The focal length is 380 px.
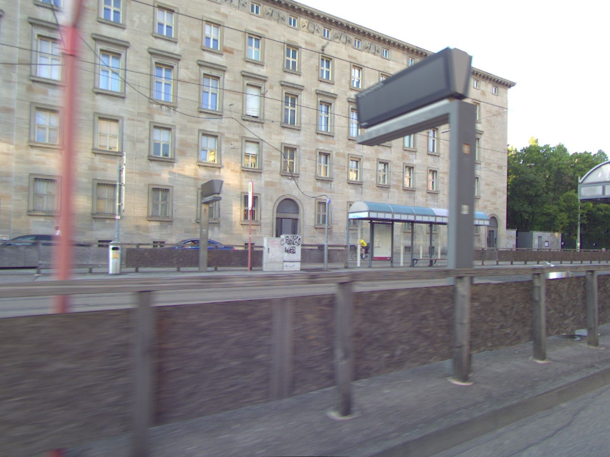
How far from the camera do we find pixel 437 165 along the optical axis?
1574 inches

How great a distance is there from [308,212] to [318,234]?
2119mm

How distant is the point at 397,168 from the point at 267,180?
14.1 m

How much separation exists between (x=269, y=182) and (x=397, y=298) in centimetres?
2222

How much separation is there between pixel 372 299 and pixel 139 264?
8.61 meters

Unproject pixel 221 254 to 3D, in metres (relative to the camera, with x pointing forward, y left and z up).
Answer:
(14.87, 3.30, -0.99)

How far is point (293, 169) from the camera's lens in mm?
31937

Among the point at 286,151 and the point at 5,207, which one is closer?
the point at 5,207

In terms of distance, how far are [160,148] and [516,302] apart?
26886 millimetres

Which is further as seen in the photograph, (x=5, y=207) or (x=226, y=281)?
(x=5, y=207)

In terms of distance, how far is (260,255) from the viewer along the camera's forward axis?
15.5 meters

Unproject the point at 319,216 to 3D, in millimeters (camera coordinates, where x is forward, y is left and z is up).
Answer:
(33305, -1308, 1029)

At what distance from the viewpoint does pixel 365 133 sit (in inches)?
199

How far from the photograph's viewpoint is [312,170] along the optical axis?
32586mm

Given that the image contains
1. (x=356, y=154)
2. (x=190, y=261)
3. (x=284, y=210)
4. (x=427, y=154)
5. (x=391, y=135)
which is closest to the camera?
(x=391, y=135)

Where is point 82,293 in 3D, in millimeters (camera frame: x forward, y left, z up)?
(9161, 5383, -1513)

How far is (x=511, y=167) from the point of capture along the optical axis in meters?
52.5

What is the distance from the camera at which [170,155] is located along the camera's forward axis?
27.0 m

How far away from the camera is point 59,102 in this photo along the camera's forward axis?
2087 millimetres

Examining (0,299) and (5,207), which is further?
(5,207)

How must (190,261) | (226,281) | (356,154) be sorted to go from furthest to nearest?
(356,154), (190,261), (226,281)

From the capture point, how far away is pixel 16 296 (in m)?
8.48

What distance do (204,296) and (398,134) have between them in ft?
21.0
